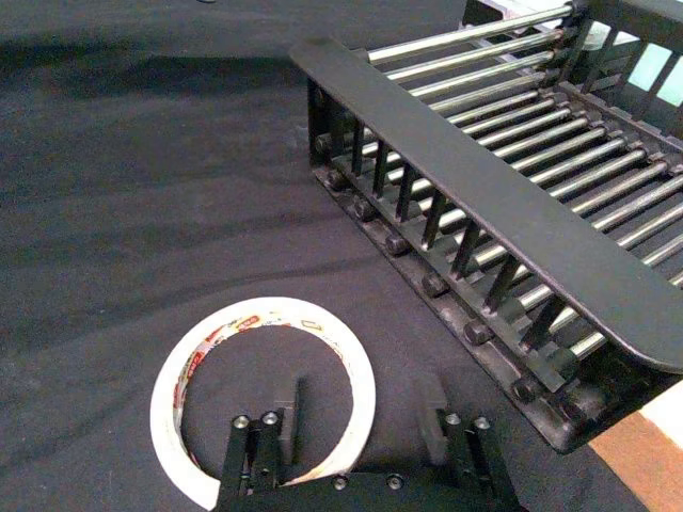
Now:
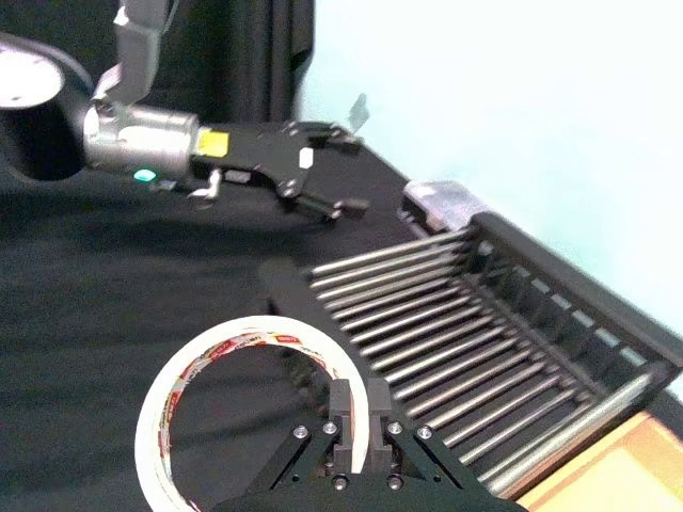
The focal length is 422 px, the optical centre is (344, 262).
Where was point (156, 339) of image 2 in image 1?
[172, 183]
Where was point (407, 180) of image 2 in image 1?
out of view
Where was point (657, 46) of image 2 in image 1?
out of view
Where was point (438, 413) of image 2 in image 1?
hidden
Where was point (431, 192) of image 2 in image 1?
out of view
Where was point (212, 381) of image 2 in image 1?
[249, 223]
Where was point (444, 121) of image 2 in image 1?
out of view
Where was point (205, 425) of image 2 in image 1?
[246, 271]
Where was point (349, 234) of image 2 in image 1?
hidden
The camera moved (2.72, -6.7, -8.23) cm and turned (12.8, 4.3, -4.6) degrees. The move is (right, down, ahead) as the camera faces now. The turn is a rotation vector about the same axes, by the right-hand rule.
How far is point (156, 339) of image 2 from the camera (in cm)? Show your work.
Match in image 1: (172, 183)
Lens distortion: small
Corrected for the turn = (172, 183) rotated by (-12.8, -4.3, 4.6) degrees = (141, 262)
Parallax in y = 262 − 339 = -77 px
Pixels from centre = 262 − 262 = 0 px
Depth = (focal length × move down − pixels from centre × move ahead) / parallax = (422 × (-6.7) − 0 × (-8.23)) / (-77) = (-2827.4 − 0) / (-77) = -2827.4 / (-77) = 36.7 cm
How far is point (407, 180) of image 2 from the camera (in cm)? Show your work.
Match in image 1: out of view, so can't triangulate
Depth ≈ 69.9 cm
